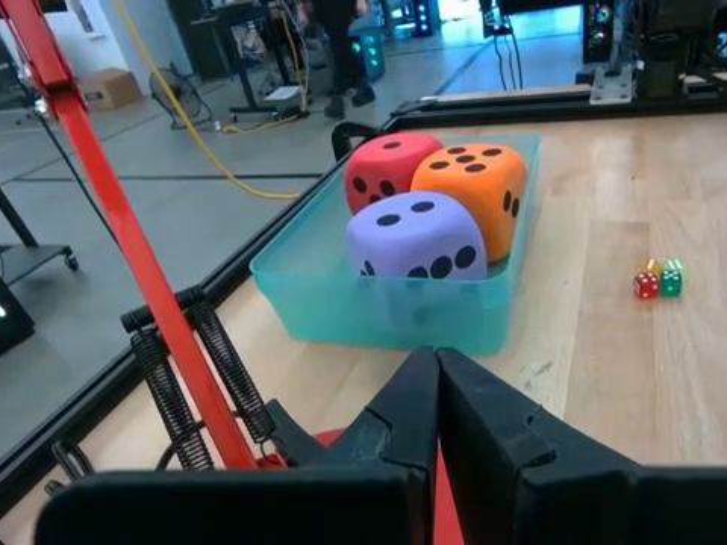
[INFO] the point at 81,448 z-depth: 33 cm
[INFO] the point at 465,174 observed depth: 39 cm
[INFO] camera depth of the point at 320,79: 452 cm
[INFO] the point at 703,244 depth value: 39 cm
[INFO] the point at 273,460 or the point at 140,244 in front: the point at 273,460
